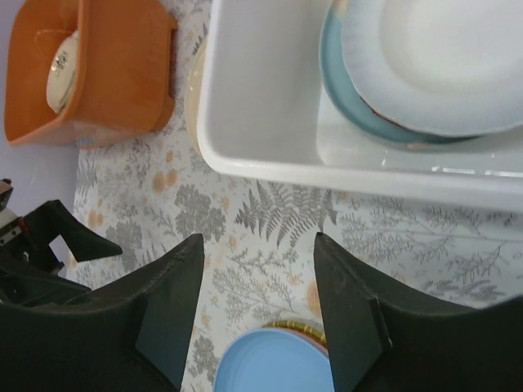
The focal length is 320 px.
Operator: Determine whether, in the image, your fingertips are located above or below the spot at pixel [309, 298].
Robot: Above
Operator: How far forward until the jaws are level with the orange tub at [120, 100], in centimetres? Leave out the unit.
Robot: 34.3
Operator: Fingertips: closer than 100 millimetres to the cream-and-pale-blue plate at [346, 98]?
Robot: No
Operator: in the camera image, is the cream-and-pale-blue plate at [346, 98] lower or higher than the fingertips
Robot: Higher
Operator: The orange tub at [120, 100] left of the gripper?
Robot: Yes
